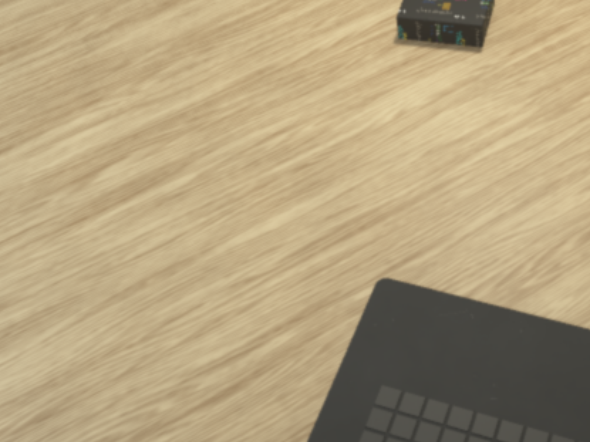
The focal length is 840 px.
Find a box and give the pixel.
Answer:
(447, 10)

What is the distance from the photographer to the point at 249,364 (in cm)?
68.4

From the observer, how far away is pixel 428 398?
2.042ft

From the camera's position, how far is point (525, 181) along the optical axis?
29.27 inches

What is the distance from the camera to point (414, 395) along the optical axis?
0.625 meters

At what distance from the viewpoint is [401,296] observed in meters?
0.681

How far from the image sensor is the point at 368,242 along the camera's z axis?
0.735 meters
